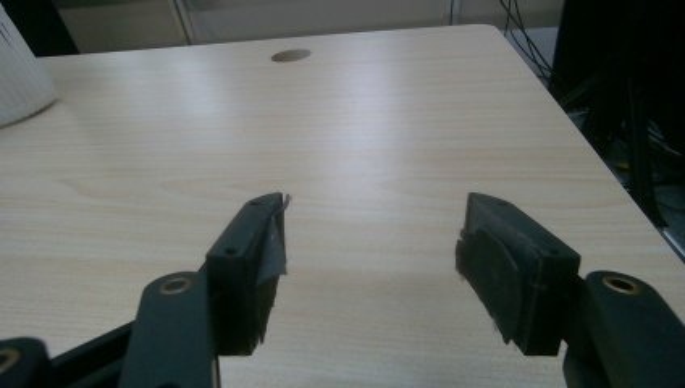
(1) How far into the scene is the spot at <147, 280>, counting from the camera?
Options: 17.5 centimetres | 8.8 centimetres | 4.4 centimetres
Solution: 17.5 centimetres
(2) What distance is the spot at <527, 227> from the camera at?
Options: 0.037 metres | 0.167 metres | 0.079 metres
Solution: 0.079 metres
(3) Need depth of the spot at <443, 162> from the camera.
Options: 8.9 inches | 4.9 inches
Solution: 8.9 inches
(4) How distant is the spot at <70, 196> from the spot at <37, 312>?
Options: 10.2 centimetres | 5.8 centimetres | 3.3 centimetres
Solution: 10.2 centimetres
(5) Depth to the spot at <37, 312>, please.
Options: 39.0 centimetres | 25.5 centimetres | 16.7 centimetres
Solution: 16.7 centimetres
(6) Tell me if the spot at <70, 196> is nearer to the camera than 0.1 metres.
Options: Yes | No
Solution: No
